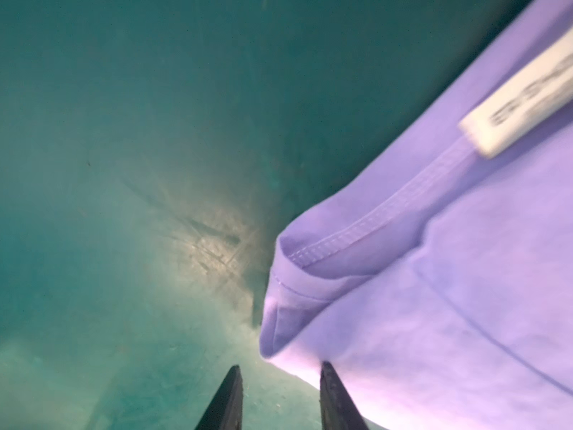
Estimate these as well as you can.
The distance between the lens and the spot at pixel (197, 329) is 118 millimeters.
The direct distance between the white label at pixel (535, 81) and the spot at pixel (342, 348) works out to 103 millimeters.
In camera coordinates, the white label at pixel (535, 81) has a depth of 71 millimeters.
The spot at pixel (358, 44) lies at a distance from the spot at pixel (414, 388) of about 126 millimeters.
Along the camera's viewing axis, the spot at pixel (504, 171) is 78 millimeters out.
